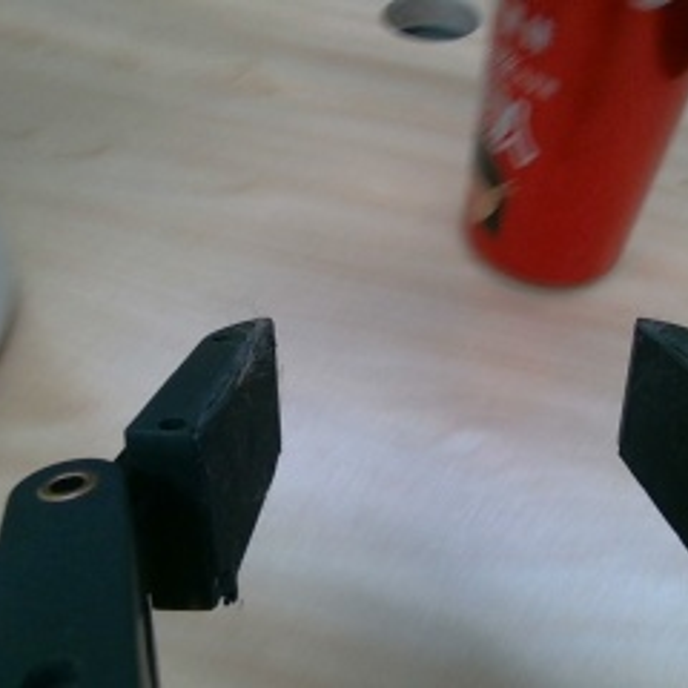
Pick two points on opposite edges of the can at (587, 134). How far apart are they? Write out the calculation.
True size ≈ 5.2 cm
Endpoints: (483, 116), (666, 148)
Size in the image = √((666 - 483)² + (148 - 116)²) = 186 px
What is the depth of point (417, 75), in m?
0.277
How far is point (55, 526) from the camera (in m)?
0.060
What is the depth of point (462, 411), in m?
0.178
